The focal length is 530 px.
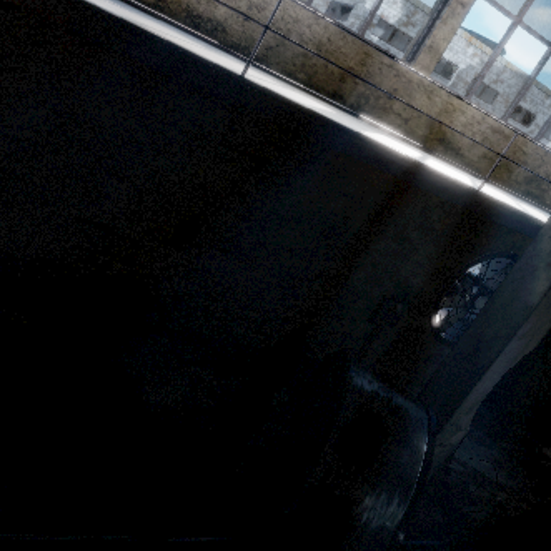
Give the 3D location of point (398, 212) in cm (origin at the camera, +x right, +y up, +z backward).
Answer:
(191, 109, -885)

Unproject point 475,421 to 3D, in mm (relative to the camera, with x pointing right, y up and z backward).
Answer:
(3716, -2677, -11428)

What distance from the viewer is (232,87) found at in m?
4.03

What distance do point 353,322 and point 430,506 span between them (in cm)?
297

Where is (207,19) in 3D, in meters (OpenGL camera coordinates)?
(-0.82, 3.05, -5.87)

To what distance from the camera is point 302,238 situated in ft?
27.4

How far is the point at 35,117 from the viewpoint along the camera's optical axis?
18.7ft

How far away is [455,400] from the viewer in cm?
660

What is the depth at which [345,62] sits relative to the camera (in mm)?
6940

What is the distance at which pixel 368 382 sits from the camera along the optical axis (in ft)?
17.8

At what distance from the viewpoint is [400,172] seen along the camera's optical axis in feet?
17.1

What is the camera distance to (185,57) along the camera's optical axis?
11.9 feet

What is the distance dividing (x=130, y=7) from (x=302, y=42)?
2333 mm

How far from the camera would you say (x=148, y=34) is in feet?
11.3
